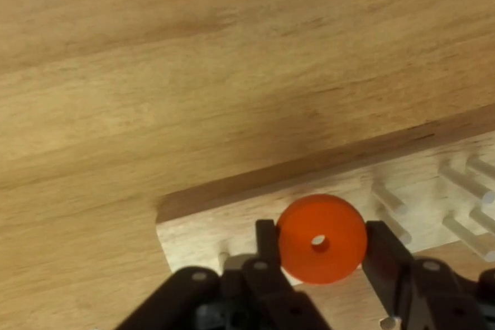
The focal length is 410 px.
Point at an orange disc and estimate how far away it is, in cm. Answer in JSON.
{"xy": [322, 224], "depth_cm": 15.5}
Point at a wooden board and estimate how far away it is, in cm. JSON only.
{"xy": [210, 232], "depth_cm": 19.9}
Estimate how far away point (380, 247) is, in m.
0.148
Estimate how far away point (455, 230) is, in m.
0.198
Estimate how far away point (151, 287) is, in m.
0.217
